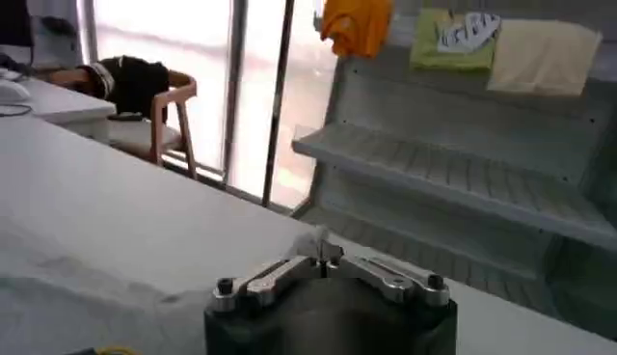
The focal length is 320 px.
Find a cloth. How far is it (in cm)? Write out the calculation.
Position in the image: (545, 53)
Edge pixels: (542, 94), (548, 21)
Size in the image = sqrt((548 - 542)^2 + (94 - 21)^2) = 73 px
Real size ≈ 15.6 cm
Distance = focal length * real size / size in the image = 320 * 15.6 / 73 = 68.4 cm
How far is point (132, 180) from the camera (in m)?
0.479
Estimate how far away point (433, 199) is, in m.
1.242
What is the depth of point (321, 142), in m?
1.051
